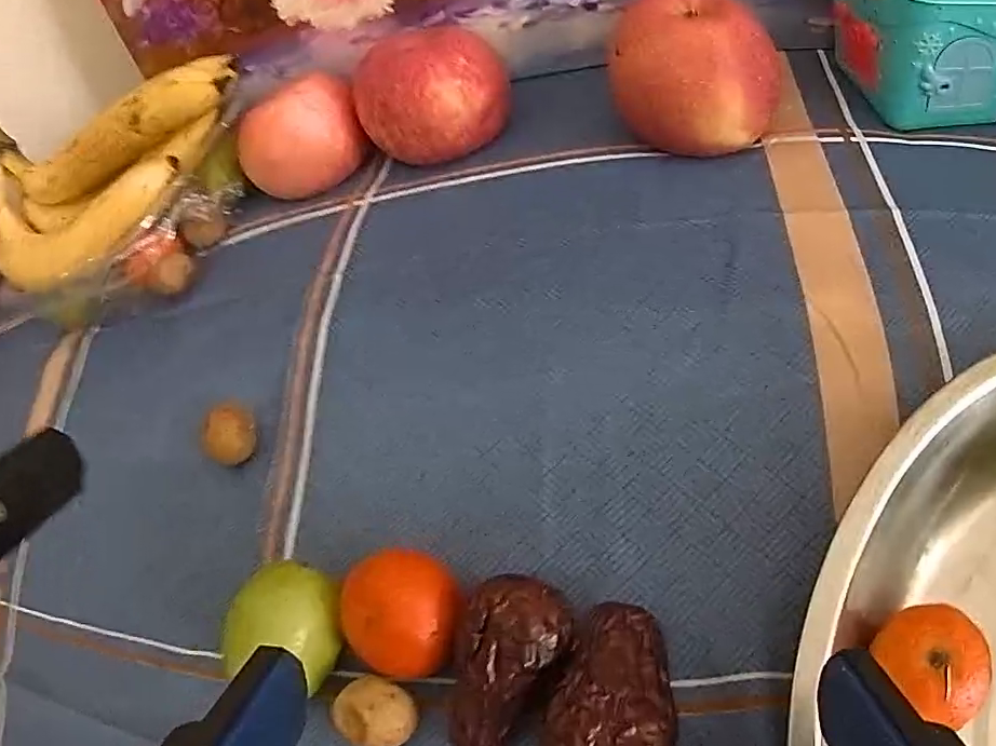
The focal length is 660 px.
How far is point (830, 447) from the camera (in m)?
0.19
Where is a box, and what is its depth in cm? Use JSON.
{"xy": [929, 9], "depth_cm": 18.2}
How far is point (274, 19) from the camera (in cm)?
28.7
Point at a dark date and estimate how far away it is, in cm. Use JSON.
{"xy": [611, 720], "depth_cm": 15.6}
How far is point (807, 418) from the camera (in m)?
0.20
